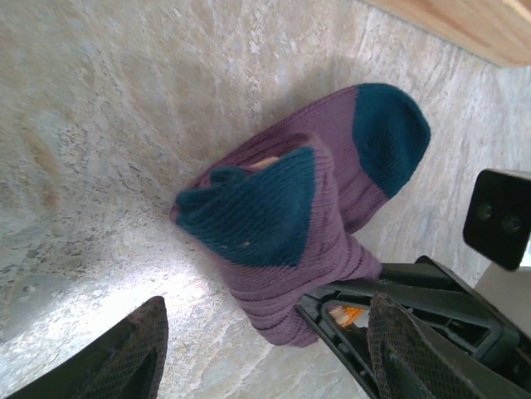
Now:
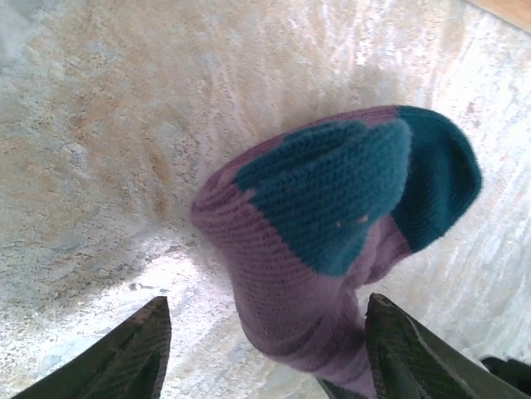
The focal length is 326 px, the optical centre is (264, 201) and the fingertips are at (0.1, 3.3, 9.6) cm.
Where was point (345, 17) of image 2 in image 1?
[231, 7]
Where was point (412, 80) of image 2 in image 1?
[311, 67]
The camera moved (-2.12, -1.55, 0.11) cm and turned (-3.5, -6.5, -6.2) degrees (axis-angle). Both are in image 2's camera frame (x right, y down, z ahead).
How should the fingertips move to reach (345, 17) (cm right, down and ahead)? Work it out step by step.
Match in image 1: (231, 7)
Lens distortion: small
Without the rotation = (231, 7) rotated by (3.5, 6.5, 6.2) degrees = (290, -21)
Shift in x = 290 − 345 = -55 px
Pixels from centre = 290 − 264 = 26 px
Depth = (focal length × move right − pixels from centre × move ahead) / shift = (326 × (-2.12) − 26 × 0.11) / (-55) = (-691.12 − 2.86) / (-55) = -693.98 / (-55) = 12.6 cm
Right of the camera = (x − centre x) × depth / focal length = (345 − 264) × 12.6 / 326 = 3.1 cm
Down from the camera = (y − centre y) × depth / focal length = (17 − 201) × 12.6 / 326 = -7.1 cm
From the fingertips = (right, down, depth) − fingertips = (3.1, -7.1, 12.6) − (0.1, 3.3, 9.6) = (3.0, -10.4, 3.0) cm
Between the fingers? no
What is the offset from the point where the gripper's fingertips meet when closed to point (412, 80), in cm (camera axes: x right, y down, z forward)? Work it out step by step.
Match in image 1: (311, 67)
Lens distortion: small
Without the rotation = (311, 67) rotated by (3.5, 6.5, 6.2) degrees = (368, 48)
Shift in x = 368 − 412 = -44 px
Pixels from centre = 368 − 264 = 104 px
Depth = (focal length × move right − pixels from centre × move ahead) / shift = (326 × (-2.12) − 104 × 0.11) / (-44) = (-691.12 − 11.44) / (-44) = -702.56 / (-44) = 16.0 cm
Right of the camera = (x − centre x) × depth / focal length = (412 − 264) × 16.0 / 326 = 7.3 cm
Down from the camera = (y − centre y) × depth / focal length = (80 − 201) × 16.0 / 326 = -5.9 cm
From the fingertips = (right, down, depth) − fingertips = (7.3, -5.9, 16.0) − (0.1, 3.3, 9.6) = (7.2, -9.2, 6.4) cm
Between the fingers? no
